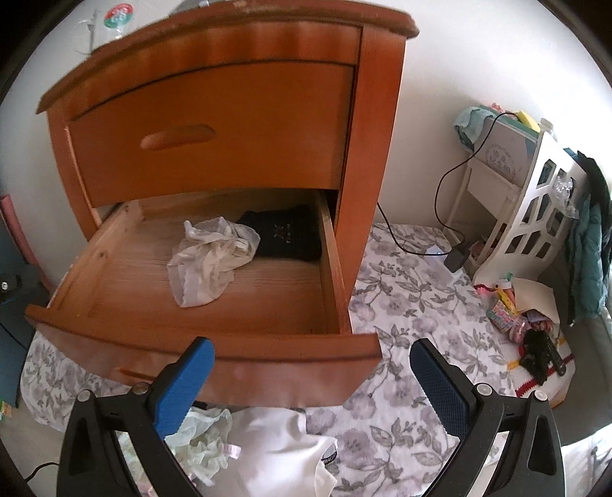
[request] Tell which is farther away: the floral sheet at [413, 298] or the underwear at [208, 258].
[reply] The floral sheet.
[request] is the spot at pixel [395, 217] nearer to camera compared to the spot at pixel [176, 282]
(yes/no)
[reply] No.
[request] Camera-to-spot at pixel [305, 412] range? No need to be exact. Spell it out.
[reply] Thirty-two centimetres.
